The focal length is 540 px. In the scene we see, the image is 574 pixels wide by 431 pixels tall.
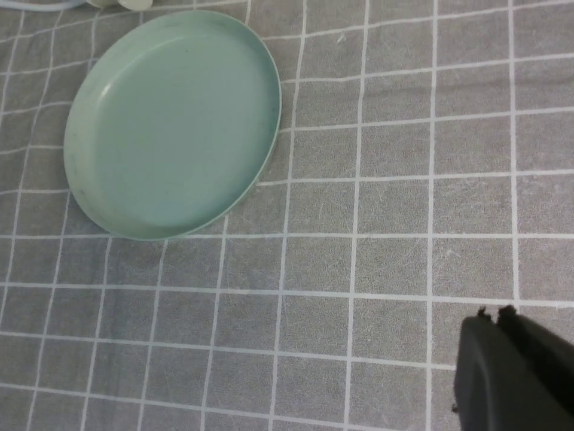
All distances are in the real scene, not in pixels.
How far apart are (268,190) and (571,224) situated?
0.195 metres

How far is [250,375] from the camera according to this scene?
35.7 centimetres

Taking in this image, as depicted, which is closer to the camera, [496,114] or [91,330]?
[496,114]

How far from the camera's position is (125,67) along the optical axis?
18.36 inches

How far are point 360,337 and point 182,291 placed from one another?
13.5 centimetres

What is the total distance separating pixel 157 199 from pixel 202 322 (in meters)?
0.105

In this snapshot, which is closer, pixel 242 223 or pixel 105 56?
pixel 242 223

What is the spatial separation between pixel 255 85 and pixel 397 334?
212mm

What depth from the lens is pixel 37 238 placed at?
45.2cm

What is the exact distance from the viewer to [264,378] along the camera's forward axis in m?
0.354

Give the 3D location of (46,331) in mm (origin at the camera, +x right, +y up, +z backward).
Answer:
(-188, -91, -423)

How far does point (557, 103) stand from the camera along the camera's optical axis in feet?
1.106

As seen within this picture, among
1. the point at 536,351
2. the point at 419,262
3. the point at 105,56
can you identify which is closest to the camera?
the point at 536,351

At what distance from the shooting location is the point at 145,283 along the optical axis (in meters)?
0.404

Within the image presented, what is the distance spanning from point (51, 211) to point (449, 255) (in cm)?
32.2

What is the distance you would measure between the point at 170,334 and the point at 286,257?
0.333ft

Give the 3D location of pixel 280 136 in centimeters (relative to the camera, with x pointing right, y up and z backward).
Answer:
(-0.5, 5.8, -40.0)

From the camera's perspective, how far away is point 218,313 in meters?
0.378

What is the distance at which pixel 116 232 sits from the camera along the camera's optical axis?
1.339 feet

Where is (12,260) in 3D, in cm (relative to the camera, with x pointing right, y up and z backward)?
(-23.1, -3.8, -45.5)

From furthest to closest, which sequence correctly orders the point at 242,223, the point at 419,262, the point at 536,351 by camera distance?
the point at 242,223, the point at 419,262, the point at 536,351

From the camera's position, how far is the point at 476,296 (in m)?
0.324
